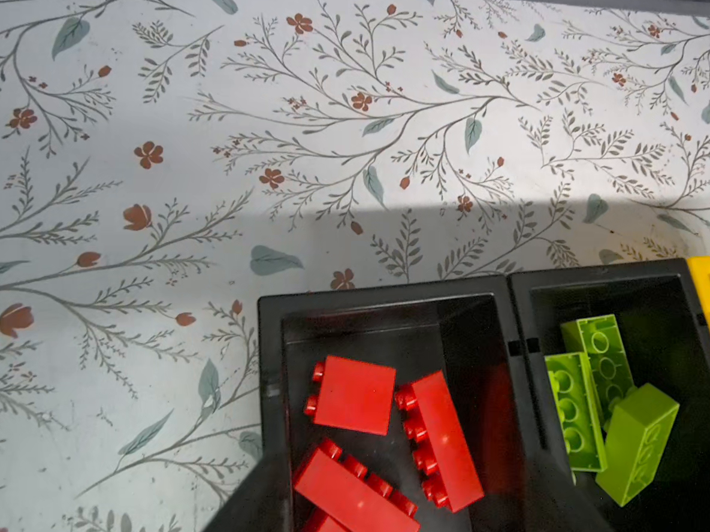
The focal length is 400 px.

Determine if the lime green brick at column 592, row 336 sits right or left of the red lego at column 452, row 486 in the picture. Right.
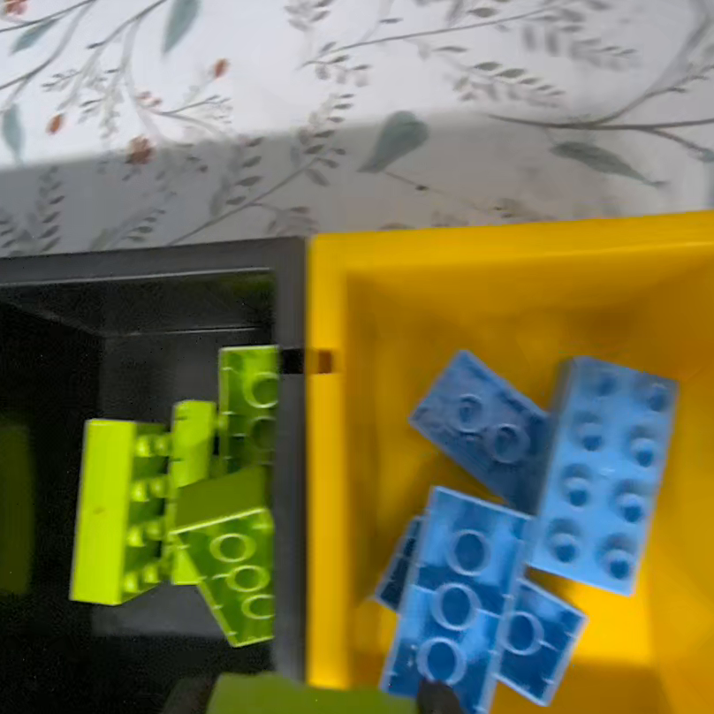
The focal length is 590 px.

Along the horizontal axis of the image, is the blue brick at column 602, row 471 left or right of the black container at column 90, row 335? Right.
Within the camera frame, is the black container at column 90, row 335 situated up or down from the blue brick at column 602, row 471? Up.
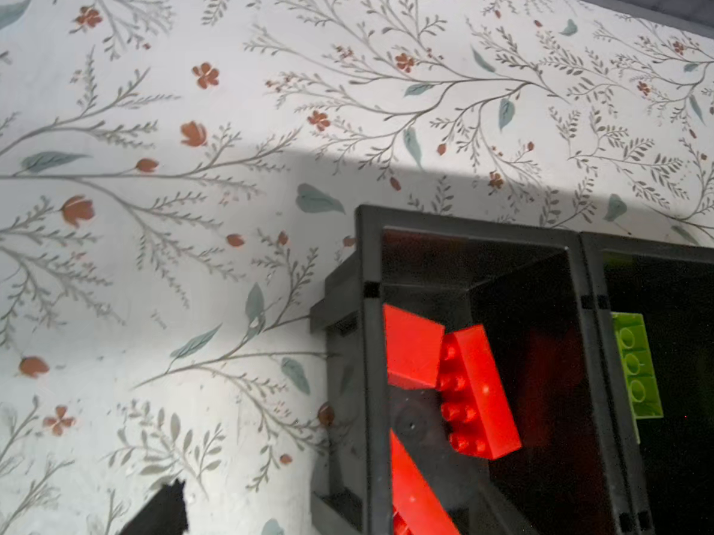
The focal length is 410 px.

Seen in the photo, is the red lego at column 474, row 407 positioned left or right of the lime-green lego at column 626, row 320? Left.
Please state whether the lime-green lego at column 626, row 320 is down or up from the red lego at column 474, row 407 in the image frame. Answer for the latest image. Up.
